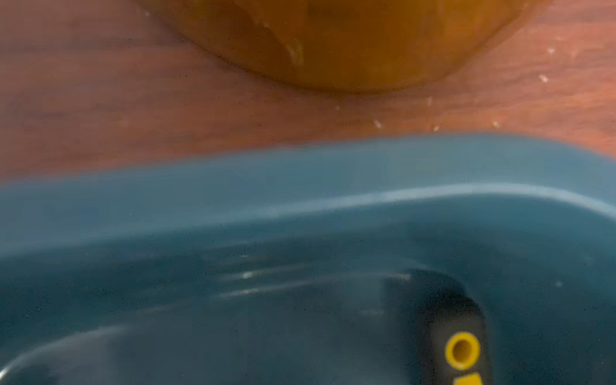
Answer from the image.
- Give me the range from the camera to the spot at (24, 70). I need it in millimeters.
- About 104 millimeters.
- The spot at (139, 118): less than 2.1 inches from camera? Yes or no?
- No.
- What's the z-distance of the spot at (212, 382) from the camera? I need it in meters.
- Somewhere near 0.094 meters.
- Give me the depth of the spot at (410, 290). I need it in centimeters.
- About 9.6 centimeters.
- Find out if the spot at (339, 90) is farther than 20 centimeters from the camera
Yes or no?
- No.
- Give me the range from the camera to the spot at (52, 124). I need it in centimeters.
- Around 10.2 centimeters.
